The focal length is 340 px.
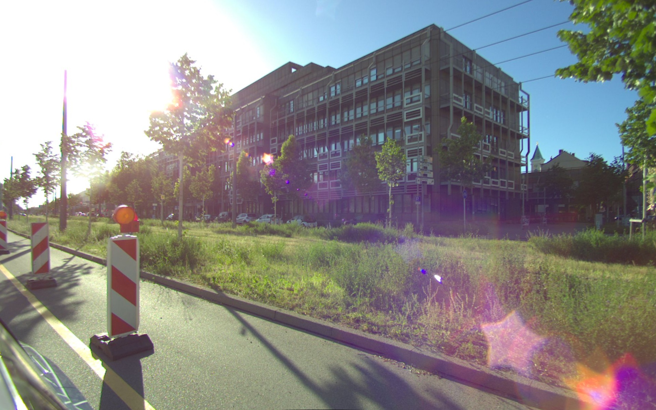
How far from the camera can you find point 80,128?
15871mm

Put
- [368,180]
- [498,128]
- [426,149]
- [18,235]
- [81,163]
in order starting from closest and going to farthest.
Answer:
[81,163] < [18,235] < [368,180] < [426,149] < [498,128]

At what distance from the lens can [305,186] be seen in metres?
40.9

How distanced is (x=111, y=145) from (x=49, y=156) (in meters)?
11.9

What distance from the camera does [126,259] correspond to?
29.7 ft

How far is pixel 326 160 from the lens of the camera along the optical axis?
1853 inches

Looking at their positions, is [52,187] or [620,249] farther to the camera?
[52,187]

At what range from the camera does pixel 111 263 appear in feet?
28.9

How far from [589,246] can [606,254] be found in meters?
0.52

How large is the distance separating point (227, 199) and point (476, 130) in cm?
4054

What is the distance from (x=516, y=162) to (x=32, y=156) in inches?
2069

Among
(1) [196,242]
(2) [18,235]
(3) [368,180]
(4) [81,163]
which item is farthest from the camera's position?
(3) [368,180]

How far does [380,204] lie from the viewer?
41631 millimetres

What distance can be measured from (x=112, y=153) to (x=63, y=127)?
23.0ft

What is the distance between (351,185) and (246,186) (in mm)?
21170

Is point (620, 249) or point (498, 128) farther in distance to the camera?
point (498, 128)

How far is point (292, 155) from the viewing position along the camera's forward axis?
39.6 metres

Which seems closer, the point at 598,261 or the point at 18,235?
the point at 598,261

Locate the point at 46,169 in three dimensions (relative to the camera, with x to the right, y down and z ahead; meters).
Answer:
(-19.55, -2.38, 24.08)

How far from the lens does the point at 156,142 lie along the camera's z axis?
937cm

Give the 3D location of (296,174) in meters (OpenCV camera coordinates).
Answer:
(-3.12, -3.32, 39.85)

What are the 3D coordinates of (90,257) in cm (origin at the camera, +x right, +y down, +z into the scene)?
(-723, 161, 1058)

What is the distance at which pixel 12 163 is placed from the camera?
52.8m
